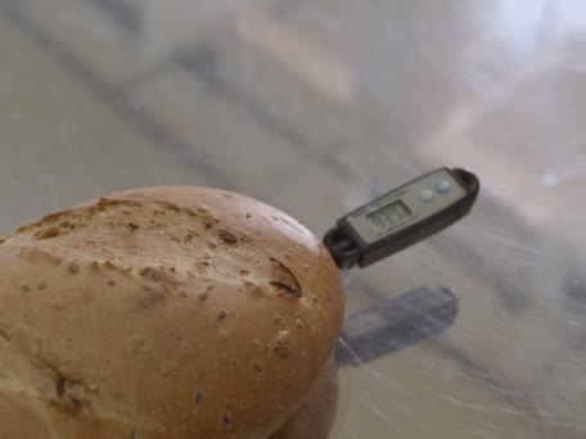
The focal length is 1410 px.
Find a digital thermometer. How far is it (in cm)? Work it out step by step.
Location: (402, 217)
Edges: (332, 253), (477, 180)
Size in pixels = √((477 − 332)² + (253 − 180)²) = 162 px
Real size ≈ 7.5 cm
Distance = focal length × real size / size in pixels = 1410 × 7.5 / 162 = 65.3 cm
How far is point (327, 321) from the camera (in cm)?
58.0
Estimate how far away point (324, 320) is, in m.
0.578
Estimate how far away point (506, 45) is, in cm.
84.8
